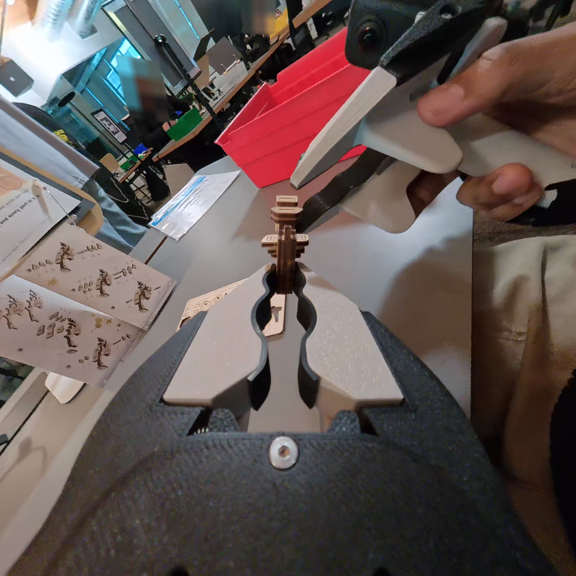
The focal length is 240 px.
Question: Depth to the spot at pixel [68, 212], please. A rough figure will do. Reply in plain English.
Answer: The range from the camera to the spot at pixel [68, 212] is 37cm.

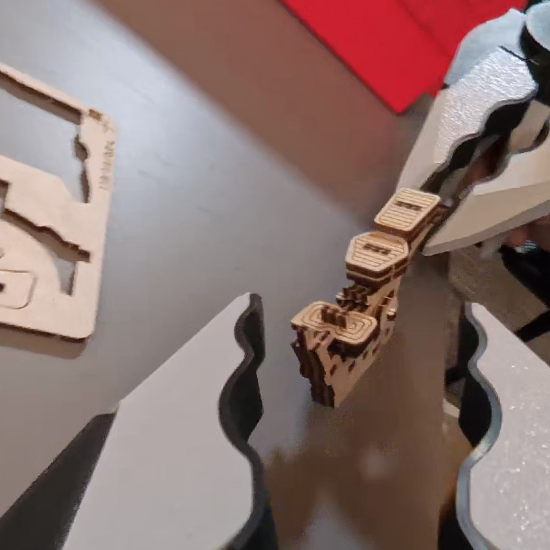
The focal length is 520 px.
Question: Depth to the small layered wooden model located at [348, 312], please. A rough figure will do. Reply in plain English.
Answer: The range from the camera to the small layered wooden model located at [348, 312] is 15cm.

